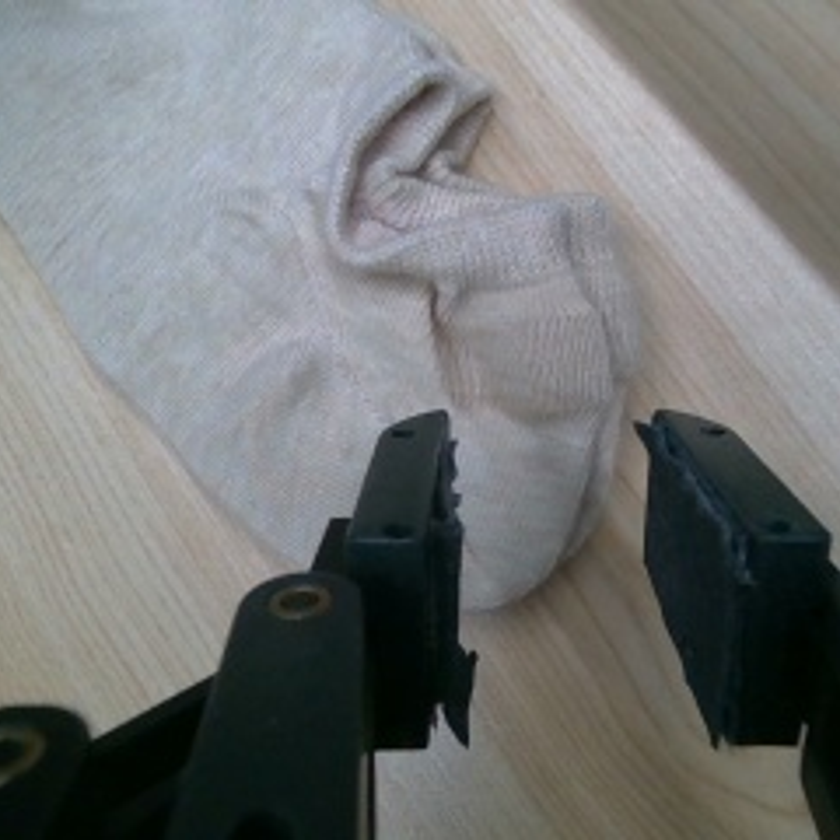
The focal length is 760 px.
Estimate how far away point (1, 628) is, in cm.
14.7
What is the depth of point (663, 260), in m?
0.14
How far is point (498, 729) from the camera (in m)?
0.13
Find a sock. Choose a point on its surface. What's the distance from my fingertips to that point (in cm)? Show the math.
Where the fingertips would meet: at (545, 464), depth ~ 11.2 cm
Sock: at (236, 264), depth ~ 14.9 cm
Ahead = object depth - fingertip depth = 14.9 - 11.2 = 3.7 cm
Right of the fingertips ~ -5.8 cm
Down from the fingertips ~ -3.7 cm
Distance = sqrt(ahead**2 + right**2 + down**2) = sqrt(3.7**2 + (-5.8)**2 + (-3.7)**2) = 7.8 cm
